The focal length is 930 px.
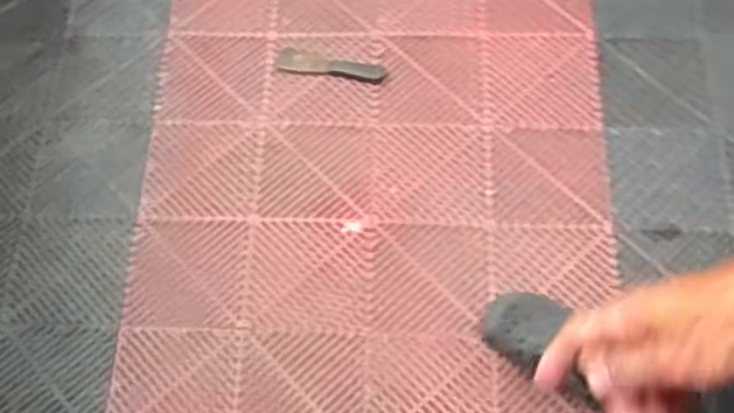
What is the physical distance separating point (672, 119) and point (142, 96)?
96.2cm

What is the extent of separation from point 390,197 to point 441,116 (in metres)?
0.201

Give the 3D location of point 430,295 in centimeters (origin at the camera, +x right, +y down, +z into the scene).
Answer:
(10.2, 14.6, 151.6)

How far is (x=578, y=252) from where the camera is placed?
1.553m

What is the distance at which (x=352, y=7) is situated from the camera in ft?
5.974

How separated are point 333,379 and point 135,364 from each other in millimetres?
313

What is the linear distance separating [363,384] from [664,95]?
77.4cm

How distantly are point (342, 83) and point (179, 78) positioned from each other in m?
0.305

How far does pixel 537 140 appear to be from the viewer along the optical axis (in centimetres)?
166.1

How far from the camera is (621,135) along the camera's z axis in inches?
65.62

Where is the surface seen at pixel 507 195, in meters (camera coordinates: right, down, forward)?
(0.240, -0.018, 1.604)

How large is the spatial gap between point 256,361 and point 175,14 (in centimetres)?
75.2

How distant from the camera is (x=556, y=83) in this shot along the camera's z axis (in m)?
1.723

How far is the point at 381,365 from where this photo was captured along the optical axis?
1.455m

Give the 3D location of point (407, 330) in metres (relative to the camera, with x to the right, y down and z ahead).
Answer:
(0.065, 0.200, 1.485)

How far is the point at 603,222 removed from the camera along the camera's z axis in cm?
158.3

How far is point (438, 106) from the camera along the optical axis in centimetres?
170.0

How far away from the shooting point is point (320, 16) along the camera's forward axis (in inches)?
71.10
